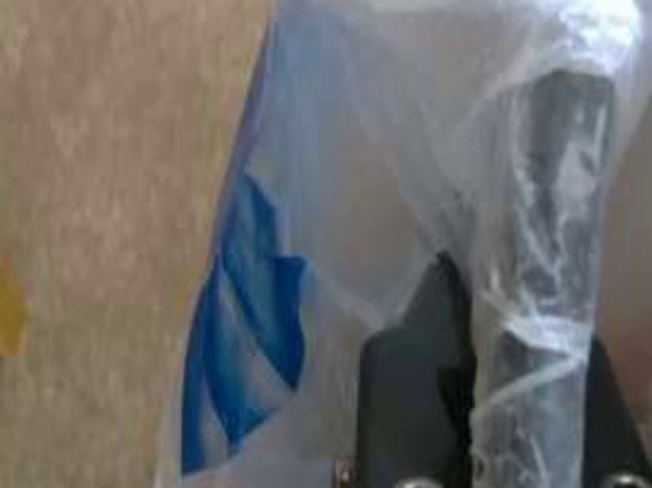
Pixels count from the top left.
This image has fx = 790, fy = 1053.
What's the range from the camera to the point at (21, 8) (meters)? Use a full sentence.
Measured from the camera, the point at (21, 8) is 0.589 m away.
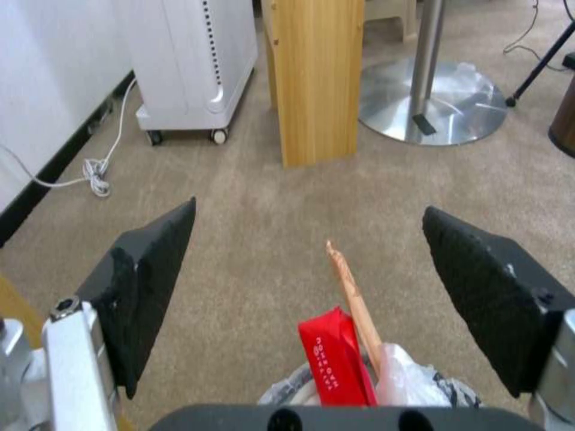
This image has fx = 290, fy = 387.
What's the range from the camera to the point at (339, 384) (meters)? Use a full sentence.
Measured from the camera, the point at (339, 384) is 0.228 m away.
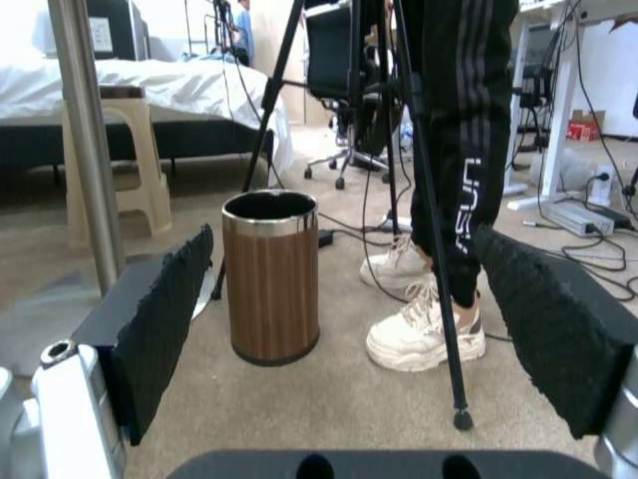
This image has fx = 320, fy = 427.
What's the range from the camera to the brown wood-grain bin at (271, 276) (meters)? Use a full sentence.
Measured from the camera, the brown wood-grain bin at (271, 276) is 0.652 m away.
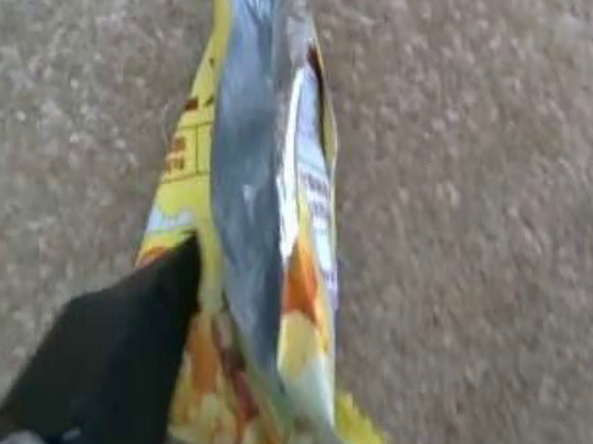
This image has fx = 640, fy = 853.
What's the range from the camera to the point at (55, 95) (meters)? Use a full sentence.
Measured from the camera, the point at (55, 95) is 0.173 m away.
